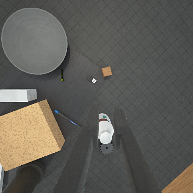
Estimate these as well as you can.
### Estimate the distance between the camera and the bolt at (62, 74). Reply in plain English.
The bolt at (62, 74) sits about 0.355 meters away.

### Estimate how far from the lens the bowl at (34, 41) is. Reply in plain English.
Maybe 0.343 meters.

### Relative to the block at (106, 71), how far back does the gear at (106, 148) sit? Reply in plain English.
Roughly 0.055 meters.

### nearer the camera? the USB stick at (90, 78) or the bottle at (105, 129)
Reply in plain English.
The bottle, I think.

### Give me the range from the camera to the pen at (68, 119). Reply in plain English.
About 0.372 meters from the camera.

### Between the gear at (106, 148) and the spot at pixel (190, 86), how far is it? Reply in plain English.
Roughly 0.370 meters.

